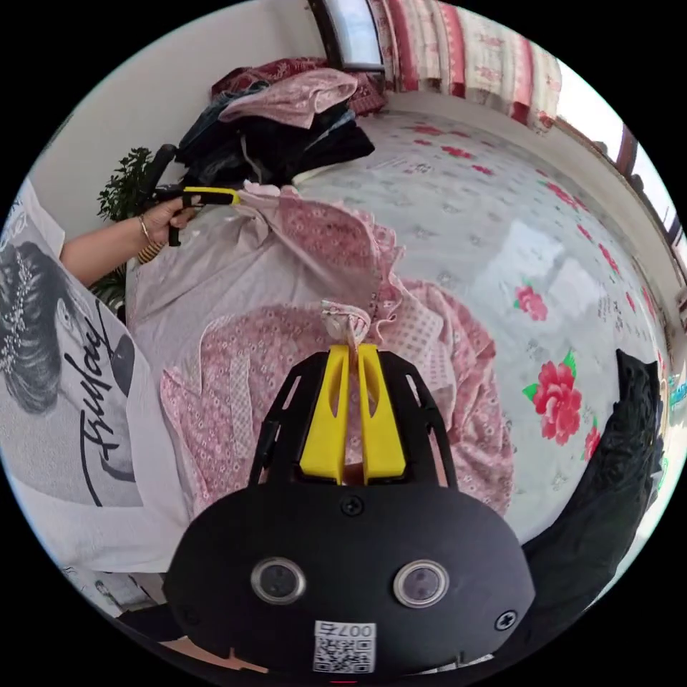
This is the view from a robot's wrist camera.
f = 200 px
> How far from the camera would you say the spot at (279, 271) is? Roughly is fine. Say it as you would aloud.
Thirty centimetres
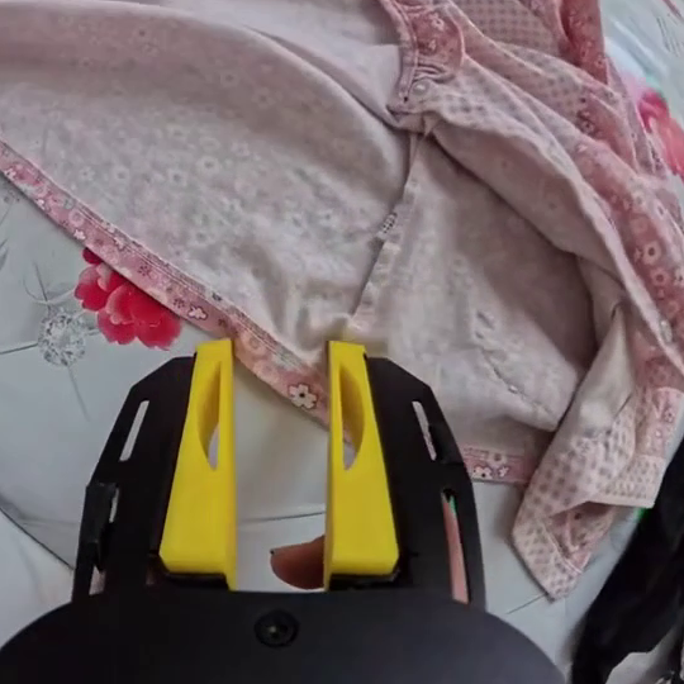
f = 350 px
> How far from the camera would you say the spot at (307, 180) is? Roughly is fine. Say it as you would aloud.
Sixteen centimetres
